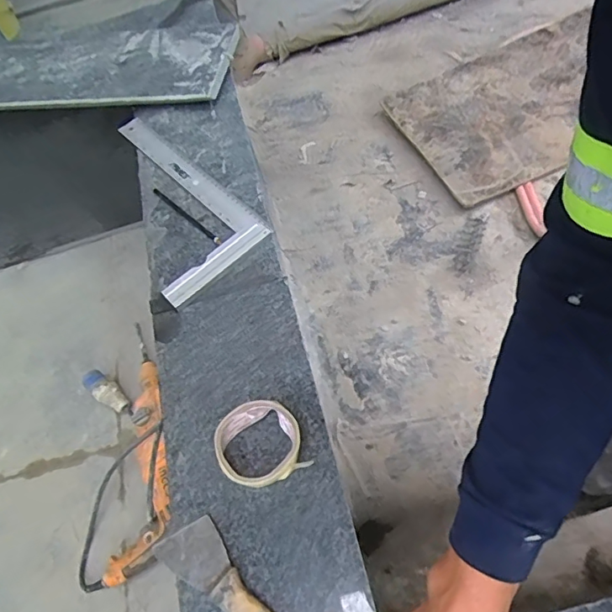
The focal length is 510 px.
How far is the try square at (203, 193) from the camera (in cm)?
75.0
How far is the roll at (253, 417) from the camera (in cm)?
52.3
